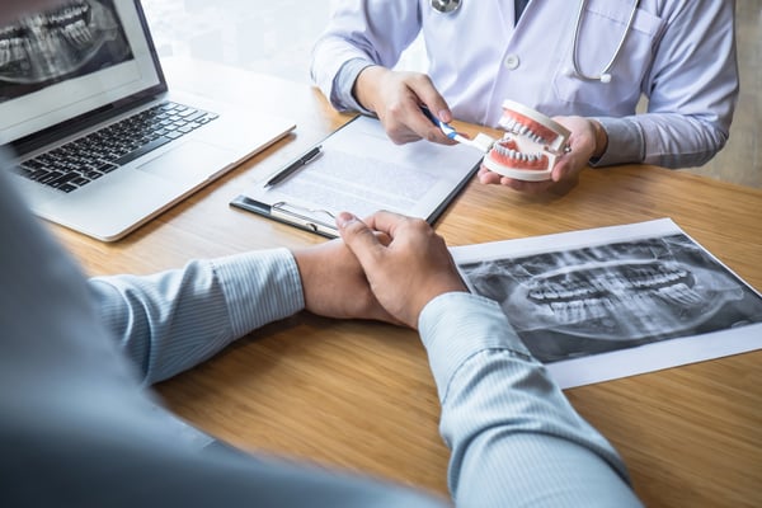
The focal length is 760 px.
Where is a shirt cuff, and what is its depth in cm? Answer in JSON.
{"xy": [465, 333], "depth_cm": 61.6}
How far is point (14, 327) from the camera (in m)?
0.34
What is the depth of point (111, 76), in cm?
91.1
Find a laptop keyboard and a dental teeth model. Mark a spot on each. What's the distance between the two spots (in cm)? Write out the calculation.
Laptop keyboard: pixel (112, 145), depth ≈ 86.2 cm
Dental teeth model: pixel (526, 144), depth ≈ 83.1 cm
Offset across the image ≈ 46.2 cm
Depth offset = 86.2 - 83.1 = 3.1 cm
Straight-line distance = sqrt(offset across the image^2 + depth offset^2) = sqrt(46.2^2 + 3.1^2) = 46.3 cm
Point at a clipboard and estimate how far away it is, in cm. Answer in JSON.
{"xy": [362, 179], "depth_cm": 83.6}
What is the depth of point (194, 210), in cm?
79.8
